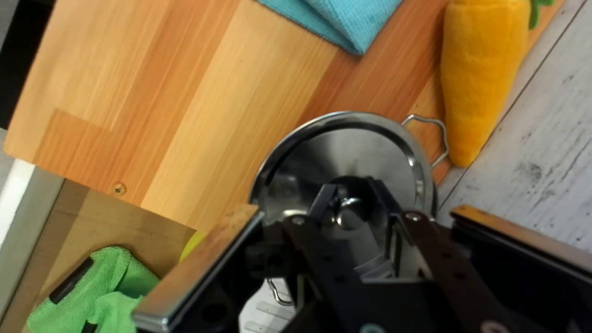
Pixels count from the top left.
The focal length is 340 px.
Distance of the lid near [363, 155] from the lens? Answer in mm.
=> ~174 mm.
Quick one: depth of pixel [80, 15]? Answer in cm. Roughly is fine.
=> ~17 cm.
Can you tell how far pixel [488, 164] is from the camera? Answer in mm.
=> ~209 mm.
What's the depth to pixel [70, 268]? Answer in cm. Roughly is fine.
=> ~30 cm.
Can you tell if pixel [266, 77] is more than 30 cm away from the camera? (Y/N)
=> N.
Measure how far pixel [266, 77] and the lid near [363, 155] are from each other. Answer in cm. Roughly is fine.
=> ~7 cm.
